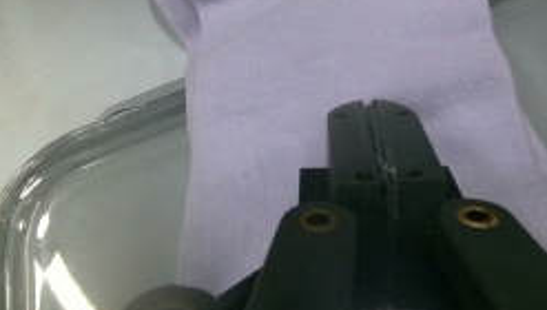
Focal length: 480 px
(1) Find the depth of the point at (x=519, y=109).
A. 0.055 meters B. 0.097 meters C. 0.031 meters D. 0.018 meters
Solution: B. 0.097 meters
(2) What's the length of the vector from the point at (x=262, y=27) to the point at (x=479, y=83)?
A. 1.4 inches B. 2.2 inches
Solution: B. 2.2 inches
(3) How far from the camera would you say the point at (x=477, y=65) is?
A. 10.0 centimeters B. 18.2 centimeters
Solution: A. 10.0 centimeters
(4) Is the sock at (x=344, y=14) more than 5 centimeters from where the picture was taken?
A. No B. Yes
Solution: B. Yes
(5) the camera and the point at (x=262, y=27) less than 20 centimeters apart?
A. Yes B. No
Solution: A. Yes
